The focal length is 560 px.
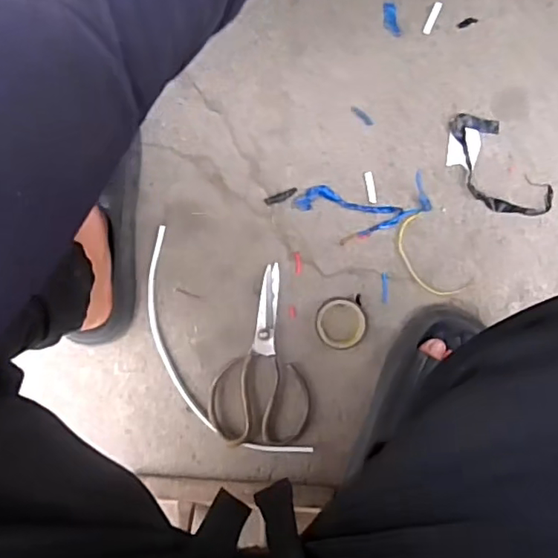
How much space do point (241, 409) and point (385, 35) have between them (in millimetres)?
465

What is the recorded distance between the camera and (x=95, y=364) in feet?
2.19

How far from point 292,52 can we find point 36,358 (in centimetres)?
46.7

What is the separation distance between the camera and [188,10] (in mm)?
188

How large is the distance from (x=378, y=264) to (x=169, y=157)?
10.83 inches

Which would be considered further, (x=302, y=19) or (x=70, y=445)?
(x=302, y=19)

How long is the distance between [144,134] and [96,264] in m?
0.17

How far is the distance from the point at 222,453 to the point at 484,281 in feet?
1.19

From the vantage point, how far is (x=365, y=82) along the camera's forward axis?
2.089ft

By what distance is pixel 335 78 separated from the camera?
2.110 feet

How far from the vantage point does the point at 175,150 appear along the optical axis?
2.159 feet

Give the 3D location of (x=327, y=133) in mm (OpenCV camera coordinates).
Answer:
(56, -170, 642)

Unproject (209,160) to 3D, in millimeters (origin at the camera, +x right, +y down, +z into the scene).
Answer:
(-80, -139, 648)

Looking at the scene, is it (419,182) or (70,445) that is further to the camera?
(419,182)

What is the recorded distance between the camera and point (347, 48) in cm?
64.1

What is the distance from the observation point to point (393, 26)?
2.065 ft

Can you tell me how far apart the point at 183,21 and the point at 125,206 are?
479 millimetres

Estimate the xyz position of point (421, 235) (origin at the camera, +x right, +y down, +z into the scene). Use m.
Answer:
(0.165, -0.051, 0.641)

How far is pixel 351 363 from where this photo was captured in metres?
0.66

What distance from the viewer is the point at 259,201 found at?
64.1 centimetres
